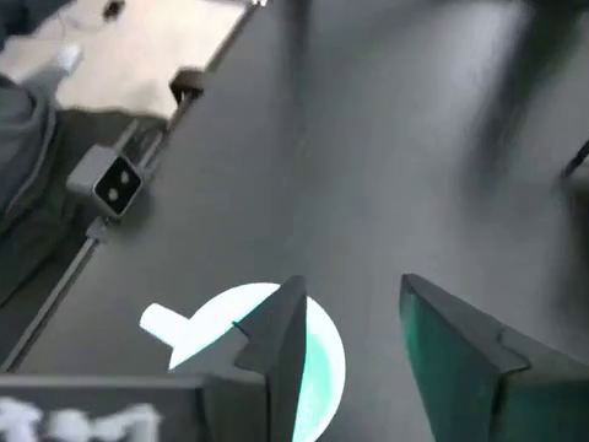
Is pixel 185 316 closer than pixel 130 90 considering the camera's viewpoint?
Yes

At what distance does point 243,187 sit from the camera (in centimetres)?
36.2

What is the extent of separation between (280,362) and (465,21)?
50.5 cm

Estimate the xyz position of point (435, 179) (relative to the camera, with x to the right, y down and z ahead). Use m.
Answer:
(0.126, -0.037, 0.351)

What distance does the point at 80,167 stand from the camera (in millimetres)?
318

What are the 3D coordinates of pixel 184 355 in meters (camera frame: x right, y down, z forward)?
(-0.055, 0.068, 0.204)

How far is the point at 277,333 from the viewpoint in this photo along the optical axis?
71 millimetres

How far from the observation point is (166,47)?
5.555 feet

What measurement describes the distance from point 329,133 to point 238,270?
16.0 centimetres

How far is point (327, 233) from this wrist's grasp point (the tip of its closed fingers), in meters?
0.225

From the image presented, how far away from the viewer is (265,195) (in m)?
0.356

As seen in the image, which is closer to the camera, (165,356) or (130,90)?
(165,356)

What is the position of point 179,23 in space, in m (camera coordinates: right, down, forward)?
(-0.501, -0.863, 1.770)

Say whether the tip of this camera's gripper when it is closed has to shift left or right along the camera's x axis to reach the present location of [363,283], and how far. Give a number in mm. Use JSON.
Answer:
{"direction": "right", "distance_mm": 38}

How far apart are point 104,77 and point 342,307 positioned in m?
1.668

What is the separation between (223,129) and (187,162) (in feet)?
0.163

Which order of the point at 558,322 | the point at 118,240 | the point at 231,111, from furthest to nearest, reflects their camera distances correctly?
the point at 231,111, the point at 118,240, the point at 558,322

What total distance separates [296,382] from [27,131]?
0.726 metres

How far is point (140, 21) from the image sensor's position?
1.797 m

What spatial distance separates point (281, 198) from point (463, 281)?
0.165 m

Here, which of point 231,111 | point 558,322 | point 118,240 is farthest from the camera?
point 231,111

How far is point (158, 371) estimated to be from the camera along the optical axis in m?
0.290

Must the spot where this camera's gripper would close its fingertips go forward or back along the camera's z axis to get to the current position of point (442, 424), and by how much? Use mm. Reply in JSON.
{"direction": "back", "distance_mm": 30}

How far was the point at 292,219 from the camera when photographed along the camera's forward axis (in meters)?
0.342

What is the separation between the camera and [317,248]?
12.87 inches

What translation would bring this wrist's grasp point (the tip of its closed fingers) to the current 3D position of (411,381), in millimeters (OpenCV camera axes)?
(66, 93, 165)

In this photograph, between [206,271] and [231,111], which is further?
[231,111]
